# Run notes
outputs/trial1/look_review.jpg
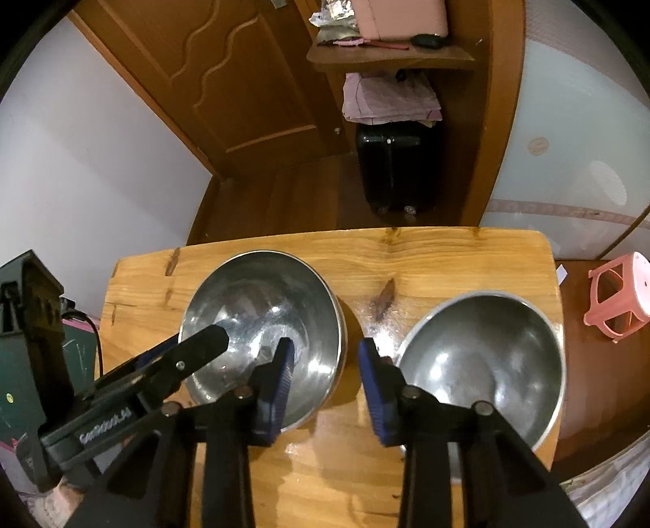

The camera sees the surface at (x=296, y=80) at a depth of 790 millimeters.
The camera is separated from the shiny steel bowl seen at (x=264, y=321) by 165 millimeters.
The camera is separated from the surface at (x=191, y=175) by 1183 millimeters.
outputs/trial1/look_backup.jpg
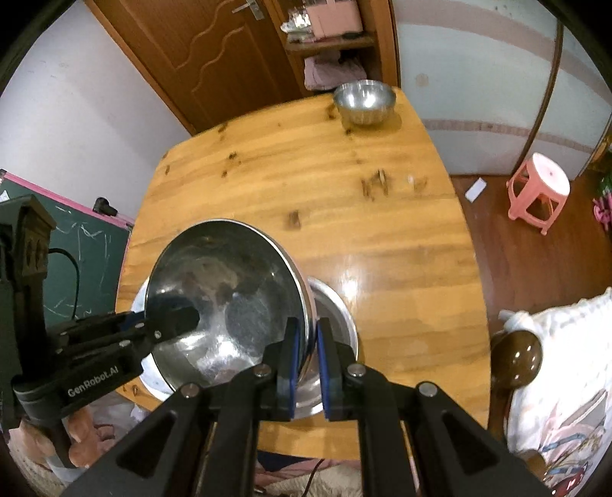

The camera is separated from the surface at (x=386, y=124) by 355 millimeters.
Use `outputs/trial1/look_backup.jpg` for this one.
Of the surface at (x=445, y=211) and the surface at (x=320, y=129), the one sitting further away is the surface at (x=320, y=129).
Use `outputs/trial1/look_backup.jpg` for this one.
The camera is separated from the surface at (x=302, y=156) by 373 millimeters.
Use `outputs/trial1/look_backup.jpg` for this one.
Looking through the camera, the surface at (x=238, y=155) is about 426 millimeters away.
